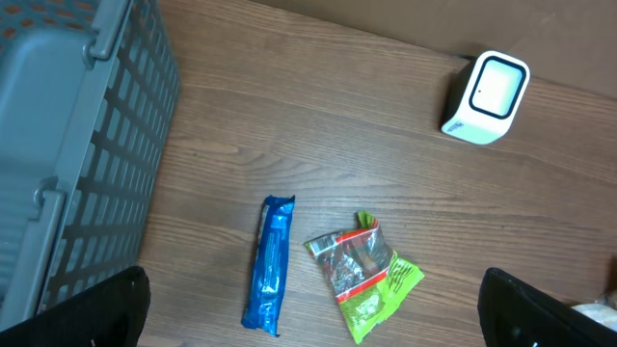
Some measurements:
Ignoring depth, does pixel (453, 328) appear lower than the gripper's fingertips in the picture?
Yes.

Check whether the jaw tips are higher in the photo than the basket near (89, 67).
No.

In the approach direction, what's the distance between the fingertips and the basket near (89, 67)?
Something like 14.6 cm.

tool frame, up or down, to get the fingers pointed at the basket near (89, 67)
For pointing at the basket near (89, 67), the required vertical shift in the tool frame is up.

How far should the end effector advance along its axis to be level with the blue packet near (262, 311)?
Around 22.0 cm forward.

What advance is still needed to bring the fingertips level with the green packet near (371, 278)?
Approx. 25.8 cm.

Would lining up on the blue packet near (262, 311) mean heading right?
No.

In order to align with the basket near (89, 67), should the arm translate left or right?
The basket near (89, 67)? left.

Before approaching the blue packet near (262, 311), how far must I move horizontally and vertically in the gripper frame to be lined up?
In the gripper's frame, pointing the fingers straight at the blue packet near (262, 311) calls for a shift of 6.2 cm to the left and 27.4 cm down.

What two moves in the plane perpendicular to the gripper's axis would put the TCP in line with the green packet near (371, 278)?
The alignment correction needed for the green packet near (371, 278) in the gripper's frame is 8.7 cm to the right and 25.1 cm down.

